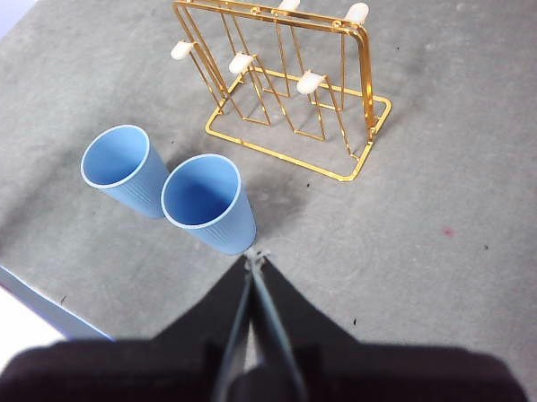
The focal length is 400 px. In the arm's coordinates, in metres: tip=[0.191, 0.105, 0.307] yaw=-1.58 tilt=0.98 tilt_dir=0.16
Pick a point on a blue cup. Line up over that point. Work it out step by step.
Blue cup: pixel (205, 199)
Spot straight below the gripper: (331, 388)
Offset right in the image ~ -0.117 m
Offset up in the image ~ 0.184 m
Image right, in the arm's axes = (cos(yaw), sin(yaw)) = (cos(-1.58), sin(-1.58)) = (-0.009, -1.000)
Image up, in the arm's axes = (-sin(yaw), cos(yaw)) = (1.000, -0.009)
Move = offset right * image right + offset up * image up = -0.117 * (-0.009, -1.000) + 0.184 * (1.000, -0.009) = (0.185, 0.115) m
Target = tip + move = (0.191, 0.105) + (0.185, 0.115) = (0.376, 0.220) m
Distance to move = sqrt(0.185**2 + 0.115**2) = 0.218 m
Lined up before moving (within 0.02 m)? 0.218 >= 0.02, so no
